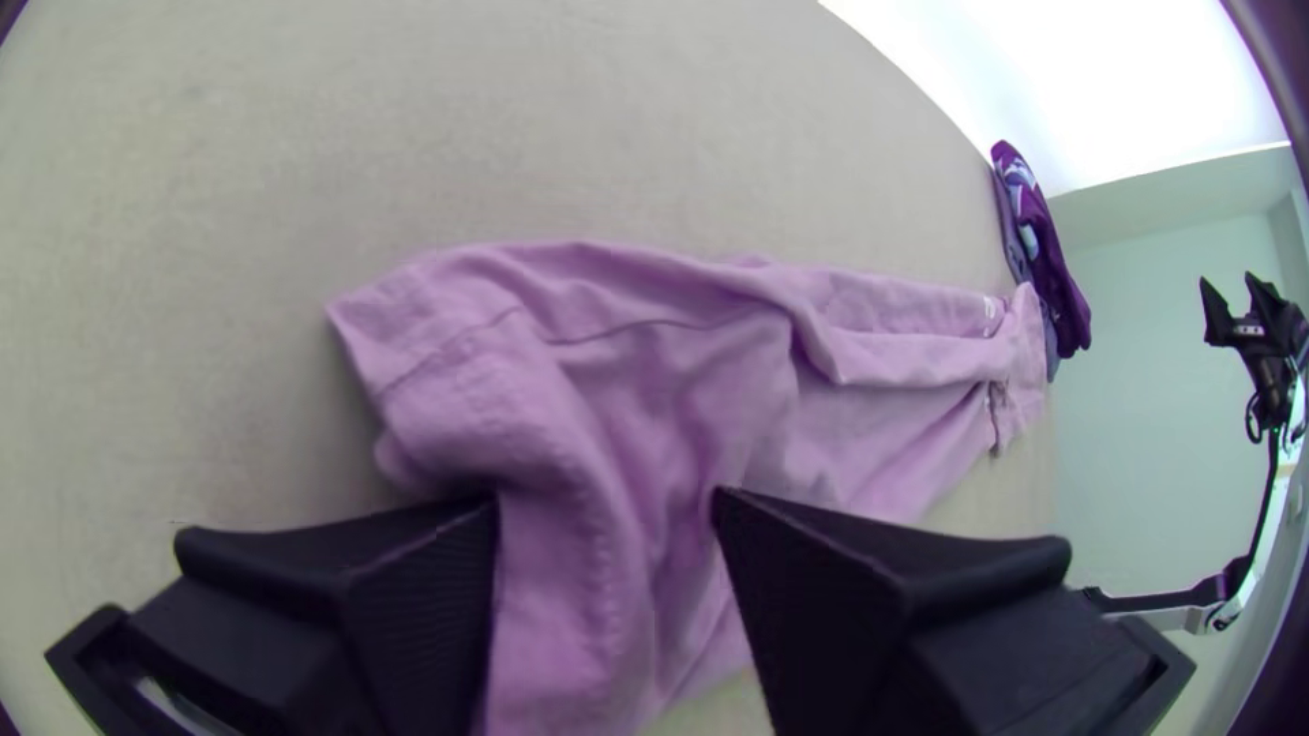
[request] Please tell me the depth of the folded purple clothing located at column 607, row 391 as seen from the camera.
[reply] The depth is 0.113m.
